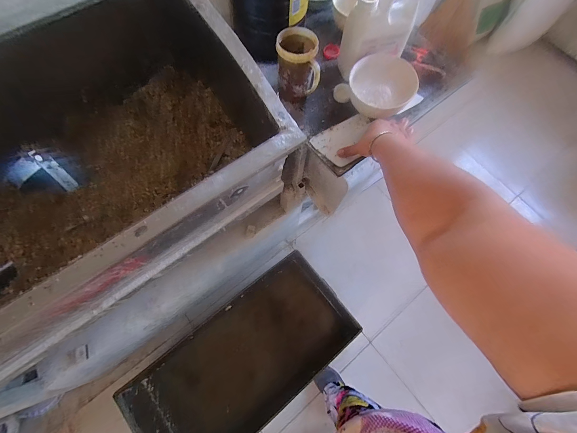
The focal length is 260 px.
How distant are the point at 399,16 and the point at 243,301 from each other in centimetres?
115.9

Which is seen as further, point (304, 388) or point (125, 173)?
point (304, 388)

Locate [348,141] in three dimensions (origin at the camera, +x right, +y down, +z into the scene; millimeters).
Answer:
(136, -170, 590)

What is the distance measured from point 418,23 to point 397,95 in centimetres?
184.2

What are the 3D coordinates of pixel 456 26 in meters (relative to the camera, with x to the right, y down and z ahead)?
(1.179, -1.335, 1.819)

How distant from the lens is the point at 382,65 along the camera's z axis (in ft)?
1.91

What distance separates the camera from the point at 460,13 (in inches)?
69.72

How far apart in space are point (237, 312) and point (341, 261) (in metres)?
0.56

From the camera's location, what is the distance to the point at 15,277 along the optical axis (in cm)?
61.4

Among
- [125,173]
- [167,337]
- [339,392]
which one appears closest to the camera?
[125,173]

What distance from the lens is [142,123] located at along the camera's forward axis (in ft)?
2.21

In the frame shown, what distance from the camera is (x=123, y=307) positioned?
0.77m

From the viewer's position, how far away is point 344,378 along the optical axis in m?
1.15

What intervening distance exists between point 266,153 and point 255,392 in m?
1.18

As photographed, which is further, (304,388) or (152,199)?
(304,388)

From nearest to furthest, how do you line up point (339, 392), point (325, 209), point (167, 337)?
point (325, 209) < point (339, 392) < point (167, 337)

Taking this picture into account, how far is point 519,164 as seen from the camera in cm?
177.9

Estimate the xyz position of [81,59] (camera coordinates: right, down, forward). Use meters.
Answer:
(-0.524, -0.397, 0.657)

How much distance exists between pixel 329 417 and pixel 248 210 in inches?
38.19

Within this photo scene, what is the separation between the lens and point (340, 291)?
1290 millimetres

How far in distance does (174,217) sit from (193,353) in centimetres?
97.6

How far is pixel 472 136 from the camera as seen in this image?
2.03m

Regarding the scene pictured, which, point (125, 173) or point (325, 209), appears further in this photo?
point (325, 209)
